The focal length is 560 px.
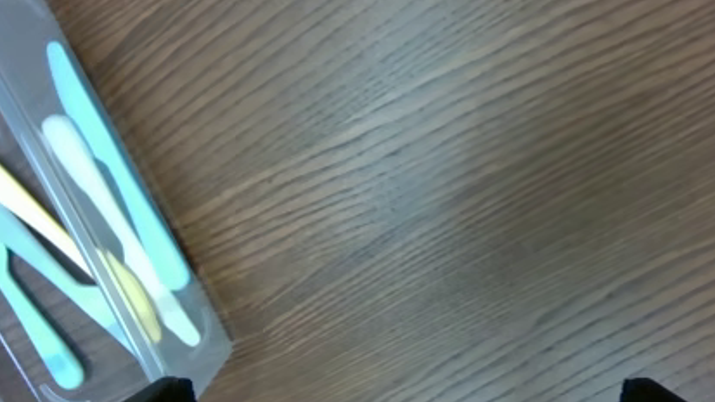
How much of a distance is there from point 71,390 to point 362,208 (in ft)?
0.840

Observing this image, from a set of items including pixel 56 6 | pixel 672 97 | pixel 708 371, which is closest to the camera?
pixel 672 97

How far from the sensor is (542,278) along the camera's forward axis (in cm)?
34.4

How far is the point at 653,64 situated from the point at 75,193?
0.362 m

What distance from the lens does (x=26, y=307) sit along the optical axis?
41.1 centimetres

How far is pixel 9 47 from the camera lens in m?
0.320

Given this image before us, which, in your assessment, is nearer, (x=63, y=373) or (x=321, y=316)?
(x=321, y=316)

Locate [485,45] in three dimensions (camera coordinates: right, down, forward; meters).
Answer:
(0.076, -0.092, 0.329)

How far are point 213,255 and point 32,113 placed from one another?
0.442 ft

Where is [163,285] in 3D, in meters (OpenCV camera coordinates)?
(-0.128, 0.056, 0.382)

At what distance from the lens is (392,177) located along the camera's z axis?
0.352m

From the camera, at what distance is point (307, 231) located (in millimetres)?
369

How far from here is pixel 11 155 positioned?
0.397 metres

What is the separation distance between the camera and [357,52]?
34.4 cm

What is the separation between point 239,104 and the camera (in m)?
0.364

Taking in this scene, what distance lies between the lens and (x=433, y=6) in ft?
1.085

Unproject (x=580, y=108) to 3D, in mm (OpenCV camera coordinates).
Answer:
(132, -55, 324)

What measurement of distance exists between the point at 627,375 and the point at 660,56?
19.7 centimetres

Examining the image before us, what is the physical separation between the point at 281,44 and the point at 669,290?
0.283 meters

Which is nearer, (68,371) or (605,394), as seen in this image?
(605,394)

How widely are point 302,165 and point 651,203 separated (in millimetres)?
216

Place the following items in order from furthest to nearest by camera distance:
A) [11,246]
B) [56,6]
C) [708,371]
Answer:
[11,246]
[56,6]
[708,371]

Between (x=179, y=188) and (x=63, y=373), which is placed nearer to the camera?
(x=179, y=188)
